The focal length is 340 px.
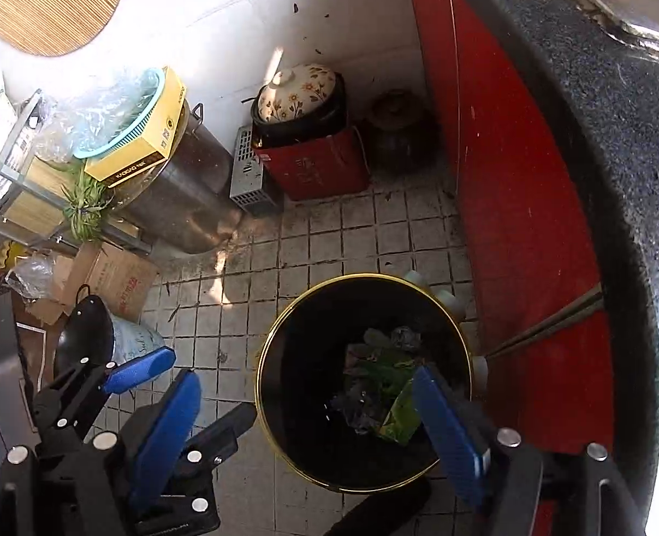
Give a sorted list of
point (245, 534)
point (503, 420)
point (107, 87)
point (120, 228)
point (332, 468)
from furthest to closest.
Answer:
point (120, 228) → point (245, 534) → point (107, 87) → point (503, 420) → point (332, 468)

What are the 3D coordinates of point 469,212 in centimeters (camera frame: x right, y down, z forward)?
(28.1, -11.4, 62.7)

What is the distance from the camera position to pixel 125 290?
1.042 meters

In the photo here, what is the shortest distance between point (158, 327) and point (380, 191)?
35.31 inches

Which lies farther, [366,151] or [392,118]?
[366,151]

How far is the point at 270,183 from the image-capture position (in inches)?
39.00

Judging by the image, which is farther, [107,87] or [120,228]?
[120,228]

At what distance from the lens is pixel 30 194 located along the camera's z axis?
72.3cm

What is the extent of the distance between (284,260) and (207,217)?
0.927 feet

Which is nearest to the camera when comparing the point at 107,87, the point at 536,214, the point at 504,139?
the point at 536,214

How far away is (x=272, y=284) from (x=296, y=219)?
222 mm

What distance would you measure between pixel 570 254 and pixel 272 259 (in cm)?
90.8

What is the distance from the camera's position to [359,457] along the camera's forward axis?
419mm

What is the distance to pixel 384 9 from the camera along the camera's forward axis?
656mm

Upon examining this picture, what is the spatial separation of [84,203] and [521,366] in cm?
102.9

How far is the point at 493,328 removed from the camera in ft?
1.650

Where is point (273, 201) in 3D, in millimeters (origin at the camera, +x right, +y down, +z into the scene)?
(-171, -208, 1020)

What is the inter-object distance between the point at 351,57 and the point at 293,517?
129.9 cm

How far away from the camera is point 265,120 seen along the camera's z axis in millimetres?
797

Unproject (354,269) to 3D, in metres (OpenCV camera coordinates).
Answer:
(0.070, 0.004, 0.939)

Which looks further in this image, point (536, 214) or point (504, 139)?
point (504, 139)

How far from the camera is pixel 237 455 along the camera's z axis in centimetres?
84.9

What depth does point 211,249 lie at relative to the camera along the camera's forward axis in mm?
1118
